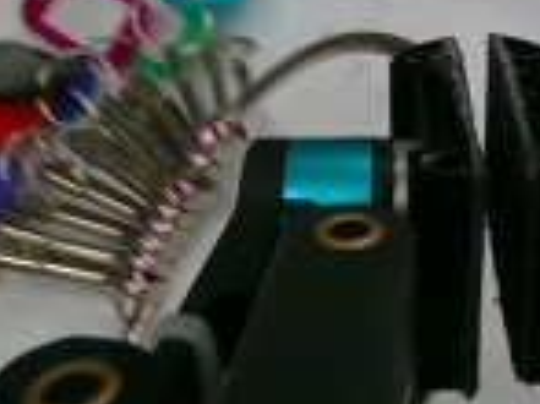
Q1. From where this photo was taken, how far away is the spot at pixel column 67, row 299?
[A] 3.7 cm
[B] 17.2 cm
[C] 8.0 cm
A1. [B] 17.2 cm

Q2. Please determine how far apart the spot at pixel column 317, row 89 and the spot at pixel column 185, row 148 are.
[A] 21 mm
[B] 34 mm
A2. [B] 34 mm

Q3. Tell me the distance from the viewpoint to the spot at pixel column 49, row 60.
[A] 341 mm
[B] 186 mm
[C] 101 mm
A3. [B] 186 mm

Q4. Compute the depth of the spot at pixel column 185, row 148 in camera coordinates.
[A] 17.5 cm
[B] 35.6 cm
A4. [A] 17.5 cm

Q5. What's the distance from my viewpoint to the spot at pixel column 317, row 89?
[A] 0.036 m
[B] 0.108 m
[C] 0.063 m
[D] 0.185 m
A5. [D] 0.185 m

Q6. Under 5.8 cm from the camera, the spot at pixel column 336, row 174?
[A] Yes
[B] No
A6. [B] No

